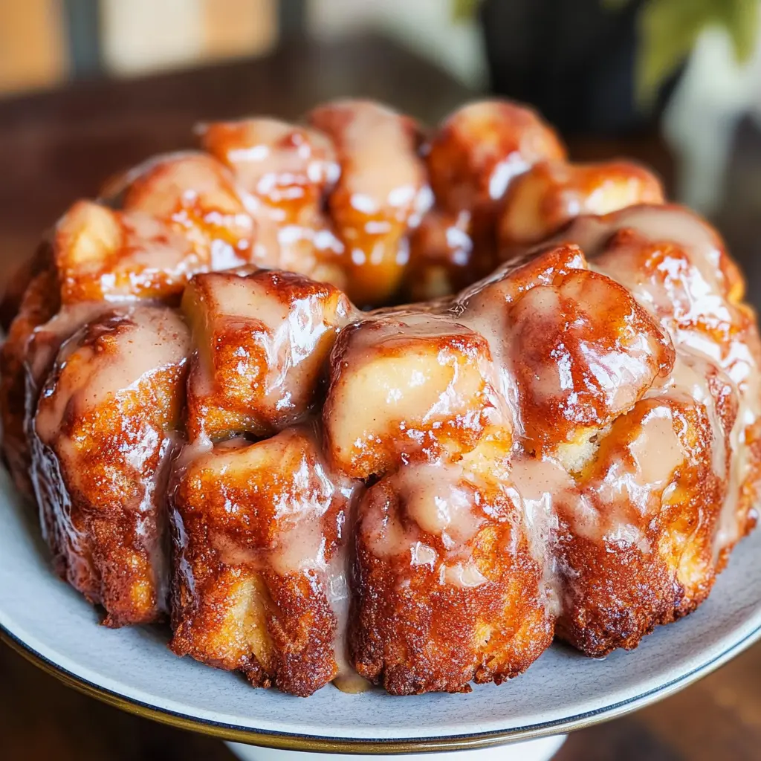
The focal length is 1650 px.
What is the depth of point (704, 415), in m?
0.394
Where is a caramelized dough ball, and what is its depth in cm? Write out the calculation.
Position in the image: (112, 457)
Edge pixels: (105, 622), (123, 309)
Span in the image = sqrt((123 - 105)^2 + (622 - 309)^2) = 314 px
True span: about 7.5 cm
Distance from the camera = focal length * true span / span in the image = 1650 * 7.5 / 314 = 39.4 cm
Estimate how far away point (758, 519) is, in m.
0.427
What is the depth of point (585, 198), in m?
0.453
